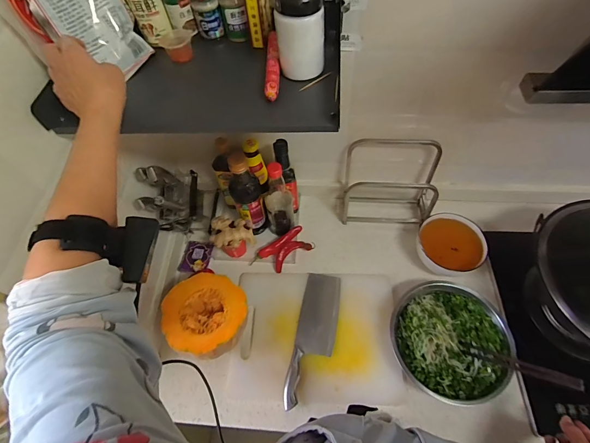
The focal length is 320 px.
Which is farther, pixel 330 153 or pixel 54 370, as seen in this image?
pixel 330 153

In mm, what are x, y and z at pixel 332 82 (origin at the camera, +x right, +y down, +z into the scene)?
(51, -189, 440)

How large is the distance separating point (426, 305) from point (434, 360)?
119 mm

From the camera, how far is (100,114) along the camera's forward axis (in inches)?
14.20

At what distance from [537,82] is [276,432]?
31.52 inches

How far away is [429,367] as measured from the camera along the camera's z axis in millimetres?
662

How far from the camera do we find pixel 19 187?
417 mm

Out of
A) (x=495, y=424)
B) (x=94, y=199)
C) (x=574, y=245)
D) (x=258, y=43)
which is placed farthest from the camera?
(x=574, y=245)

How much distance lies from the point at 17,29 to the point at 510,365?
37.62 inches

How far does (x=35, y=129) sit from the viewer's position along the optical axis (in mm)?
436

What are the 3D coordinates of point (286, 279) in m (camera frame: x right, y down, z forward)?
(-0.021, 0.145, 0.815)

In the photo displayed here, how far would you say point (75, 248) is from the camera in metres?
0.302

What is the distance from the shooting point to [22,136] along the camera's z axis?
421mm

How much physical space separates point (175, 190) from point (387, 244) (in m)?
0.552

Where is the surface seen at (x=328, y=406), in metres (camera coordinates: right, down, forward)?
(0.070, 0.387, 0.680)

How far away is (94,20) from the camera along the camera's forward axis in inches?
17.75

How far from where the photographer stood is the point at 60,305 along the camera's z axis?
0.884 ft

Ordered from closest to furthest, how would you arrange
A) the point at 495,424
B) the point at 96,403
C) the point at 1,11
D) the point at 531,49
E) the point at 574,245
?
the point at 96,403
the point at 1,11
the point at 531,49
the point at 495,424
the point at 574,245

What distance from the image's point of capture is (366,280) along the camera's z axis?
785 mm

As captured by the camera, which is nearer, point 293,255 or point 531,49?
point 531,49

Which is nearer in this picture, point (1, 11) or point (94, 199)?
point (94, 199)

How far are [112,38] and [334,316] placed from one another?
670 millimetres

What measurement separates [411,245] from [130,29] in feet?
2.502
